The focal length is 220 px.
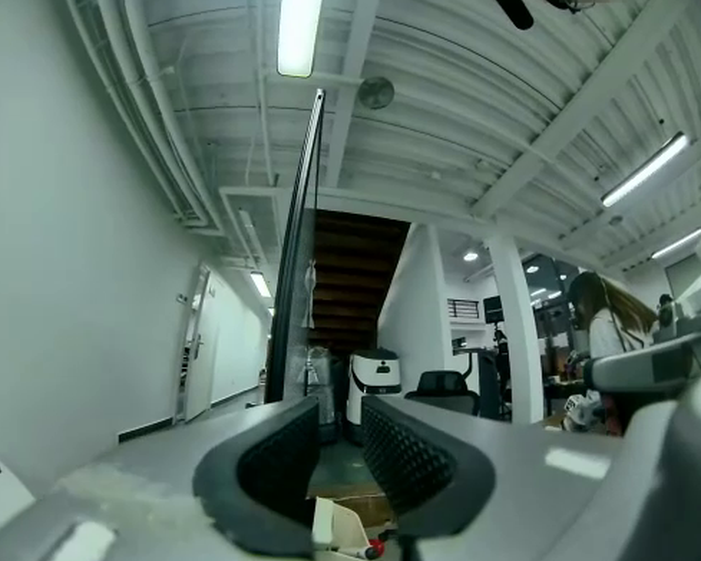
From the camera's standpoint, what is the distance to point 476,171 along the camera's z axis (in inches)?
73.45

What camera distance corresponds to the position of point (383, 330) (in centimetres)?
309.1

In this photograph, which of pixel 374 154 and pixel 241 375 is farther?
pixel 241 375

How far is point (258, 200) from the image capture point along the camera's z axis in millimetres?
2096

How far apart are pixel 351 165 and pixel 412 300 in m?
1.576

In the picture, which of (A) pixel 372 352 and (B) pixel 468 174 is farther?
(A) pixel 372 352

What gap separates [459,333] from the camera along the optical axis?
3819 millimetres

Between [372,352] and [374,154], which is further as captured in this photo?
[372,352]

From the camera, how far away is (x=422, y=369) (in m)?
2.064

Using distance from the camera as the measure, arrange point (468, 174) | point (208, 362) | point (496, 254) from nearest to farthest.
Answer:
point (468, 174)
point (496, 254)
point (208, 362)

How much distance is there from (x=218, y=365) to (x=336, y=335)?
2132 millimetres

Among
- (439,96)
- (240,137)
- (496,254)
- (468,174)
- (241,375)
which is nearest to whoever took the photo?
(439,96)

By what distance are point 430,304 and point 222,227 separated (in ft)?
8.008

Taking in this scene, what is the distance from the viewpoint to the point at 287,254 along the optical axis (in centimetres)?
20.6

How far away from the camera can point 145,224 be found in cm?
152.2

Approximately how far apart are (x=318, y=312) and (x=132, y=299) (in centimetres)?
216.7

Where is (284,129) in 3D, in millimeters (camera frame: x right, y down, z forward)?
(-521, -1243, 1519)

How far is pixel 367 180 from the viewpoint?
1.984m

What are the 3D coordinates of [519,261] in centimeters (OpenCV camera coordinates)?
(190.8, -21.3, 212.7)

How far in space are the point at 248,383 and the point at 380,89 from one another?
473.9cm

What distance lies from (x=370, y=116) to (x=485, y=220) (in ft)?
5.437

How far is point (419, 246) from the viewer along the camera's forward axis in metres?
2.441

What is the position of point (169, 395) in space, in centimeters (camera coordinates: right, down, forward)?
(-211.8, 137.3, 188.5)
